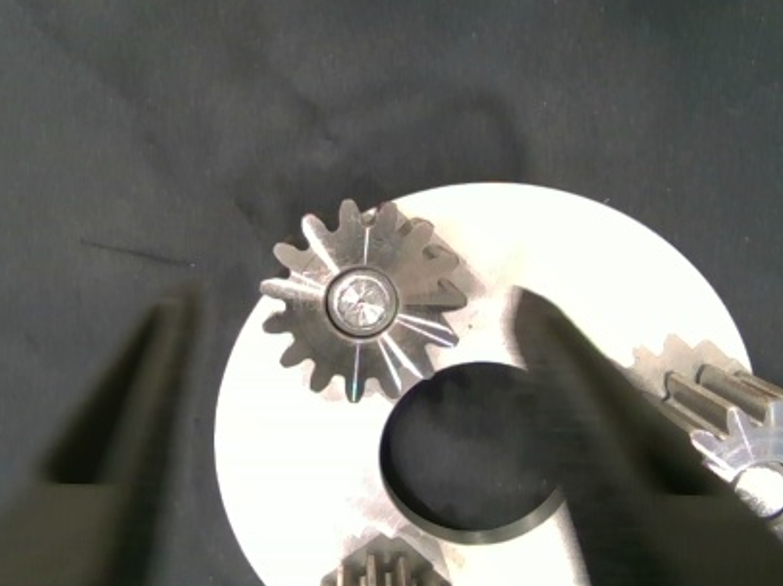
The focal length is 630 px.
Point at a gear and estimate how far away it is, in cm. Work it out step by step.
Position in the image: (367, 293)
Opposite edges: (284, 307), (459, 291)
Apparent span = √((459 - 284)² + (307 - 291)²) = 176 px
True span ≈ 3.8 cm
Depth = focal length · true span / apparent span = 630 · 3.8 / 176 = 13.6 cm
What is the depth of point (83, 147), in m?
0.159
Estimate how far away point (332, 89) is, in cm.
15.1
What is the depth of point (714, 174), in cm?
14.8
